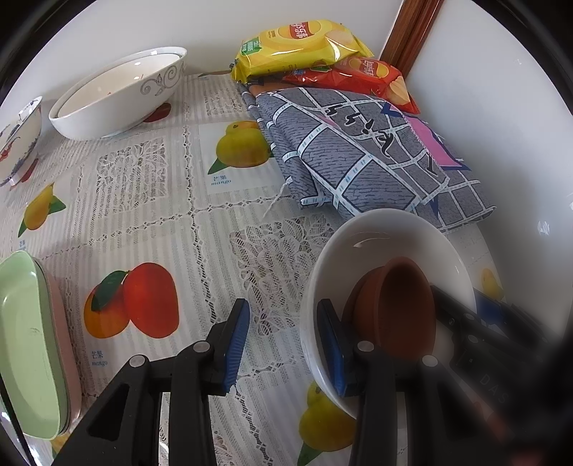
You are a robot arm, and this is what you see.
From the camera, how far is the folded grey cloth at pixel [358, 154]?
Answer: 13 cm
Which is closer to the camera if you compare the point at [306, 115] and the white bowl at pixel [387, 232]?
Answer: the white bowl at pixel [387, 232]
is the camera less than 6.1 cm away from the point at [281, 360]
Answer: no
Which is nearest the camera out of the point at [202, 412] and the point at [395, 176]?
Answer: the point at [202, 412]
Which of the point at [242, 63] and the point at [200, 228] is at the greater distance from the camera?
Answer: the point at [242, 63]
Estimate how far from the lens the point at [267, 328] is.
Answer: 13 cm
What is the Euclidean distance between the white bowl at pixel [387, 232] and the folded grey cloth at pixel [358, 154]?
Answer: 5 cm
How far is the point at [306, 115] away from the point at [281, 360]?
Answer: 18 cm
